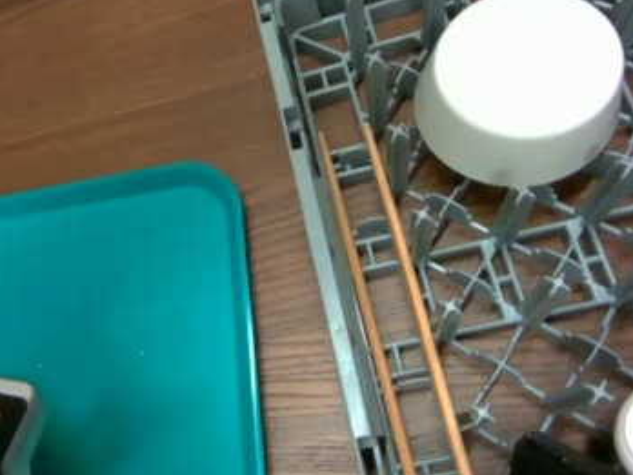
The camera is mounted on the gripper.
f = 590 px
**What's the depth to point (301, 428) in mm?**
386

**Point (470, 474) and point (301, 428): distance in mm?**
104

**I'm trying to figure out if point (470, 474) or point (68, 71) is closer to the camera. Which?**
point (470, 474)

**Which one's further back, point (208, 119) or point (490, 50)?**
point (208, 119)

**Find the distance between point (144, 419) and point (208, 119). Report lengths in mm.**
242

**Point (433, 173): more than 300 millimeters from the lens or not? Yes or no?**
Yes

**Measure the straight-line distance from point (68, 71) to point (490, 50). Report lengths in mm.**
370

